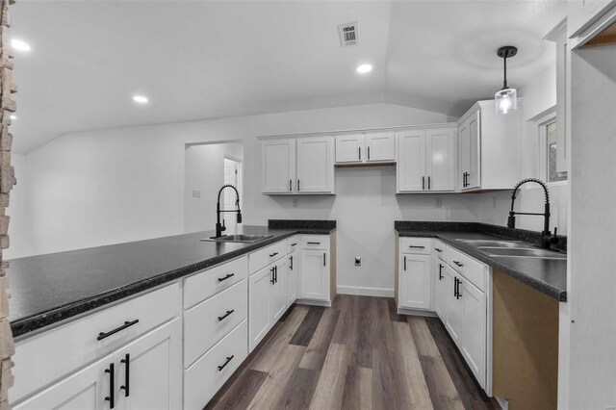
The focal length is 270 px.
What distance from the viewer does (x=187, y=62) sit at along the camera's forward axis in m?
2.77

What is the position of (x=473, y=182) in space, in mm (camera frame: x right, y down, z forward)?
(1702, -233, 2822)

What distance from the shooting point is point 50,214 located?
522 centimetres

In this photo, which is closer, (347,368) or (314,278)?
(347,368)

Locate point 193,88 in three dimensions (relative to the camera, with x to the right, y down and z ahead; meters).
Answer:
(-1.39, -1.42, 3.33)

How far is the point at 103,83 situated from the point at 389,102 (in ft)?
11.7

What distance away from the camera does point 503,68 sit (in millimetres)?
2420

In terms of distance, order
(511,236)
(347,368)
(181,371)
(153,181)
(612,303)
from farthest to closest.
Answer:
(153,181), (511,236), (347,368), (181,371), (612,303)

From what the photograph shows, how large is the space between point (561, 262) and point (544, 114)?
1.56m

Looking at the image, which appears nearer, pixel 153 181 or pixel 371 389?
pixel 371 389

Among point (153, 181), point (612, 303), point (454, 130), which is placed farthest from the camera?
point (153, 181)

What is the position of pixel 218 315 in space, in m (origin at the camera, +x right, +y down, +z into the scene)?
(-0.53, 0.66, 1.63)

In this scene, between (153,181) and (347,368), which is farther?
(153,181)

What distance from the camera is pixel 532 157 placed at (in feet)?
8.39

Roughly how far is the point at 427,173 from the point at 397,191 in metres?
0.39

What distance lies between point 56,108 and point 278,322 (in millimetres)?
4492

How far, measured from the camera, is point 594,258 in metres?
0.94

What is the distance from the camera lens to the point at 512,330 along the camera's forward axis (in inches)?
61.6

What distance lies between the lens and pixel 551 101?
2.19 meters

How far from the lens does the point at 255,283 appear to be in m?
2.14

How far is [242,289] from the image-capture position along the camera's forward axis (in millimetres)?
1920

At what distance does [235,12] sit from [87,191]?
15.5 feet

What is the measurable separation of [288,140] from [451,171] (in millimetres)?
2028
